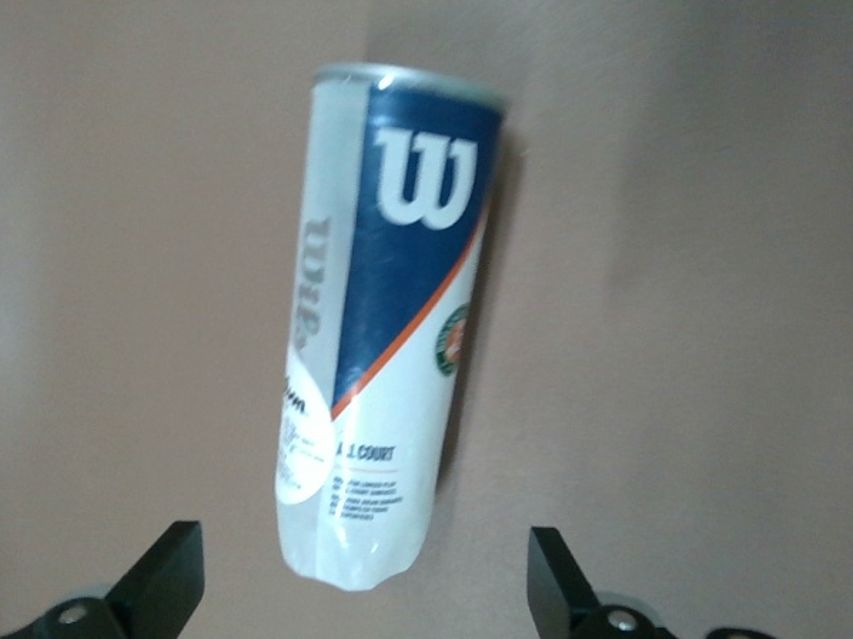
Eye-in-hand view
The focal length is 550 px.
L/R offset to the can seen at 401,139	10 millimetres right
